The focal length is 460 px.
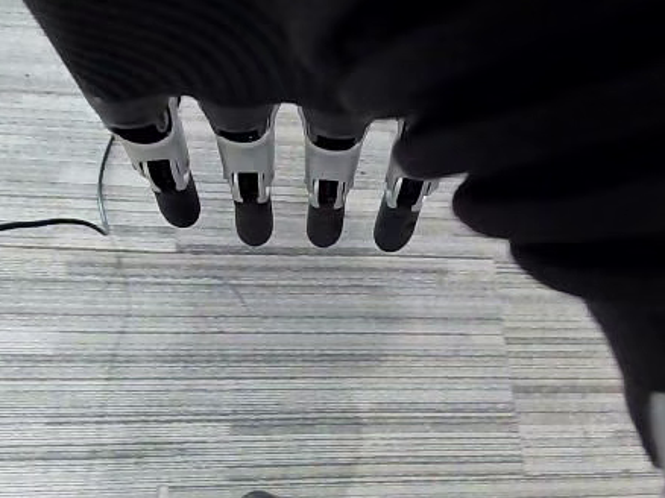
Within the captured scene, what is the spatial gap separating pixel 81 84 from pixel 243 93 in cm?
2.9

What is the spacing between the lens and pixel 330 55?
0.058m

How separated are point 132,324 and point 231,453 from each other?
20.8 cm

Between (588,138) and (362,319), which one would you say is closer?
(588,138)

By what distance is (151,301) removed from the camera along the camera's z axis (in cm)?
60.2

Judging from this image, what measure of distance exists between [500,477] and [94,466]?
0.493 meters

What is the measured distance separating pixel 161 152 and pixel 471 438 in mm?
577

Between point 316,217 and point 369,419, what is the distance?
17.75 inches

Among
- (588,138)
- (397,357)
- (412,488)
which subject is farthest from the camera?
(397,357)

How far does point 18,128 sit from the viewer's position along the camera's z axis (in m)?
0.676

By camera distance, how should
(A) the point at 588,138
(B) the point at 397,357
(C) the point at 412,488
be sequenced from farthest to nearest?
(B) the point at 397,357
(C) the point at 412,488
(A) the point at 588,138

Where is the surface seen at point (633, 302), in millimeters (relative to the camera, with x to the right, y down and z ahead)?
(55, 10, 83)

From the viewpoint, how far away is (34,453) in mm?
504

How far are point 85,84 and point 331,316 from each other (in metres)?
0.555

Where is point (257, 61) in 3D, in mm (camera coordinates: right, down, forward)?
(-11, -28, 73)

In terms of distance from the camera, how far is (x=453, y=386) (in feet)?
1.970

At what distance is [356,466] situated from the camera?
542mm

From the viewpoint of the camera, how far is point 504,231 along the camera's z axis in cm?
6.3

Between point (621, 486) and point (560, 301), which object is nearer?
point (621, 486)

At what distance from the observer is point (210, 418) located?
21.67 inches

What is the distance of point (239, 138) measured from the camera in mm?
122

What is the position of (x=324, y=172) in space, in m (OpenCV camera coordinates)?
(-0.002, -0.024, 0.149)

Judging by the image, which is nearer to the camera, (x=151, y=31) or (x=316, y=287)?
(x=151, y=31)
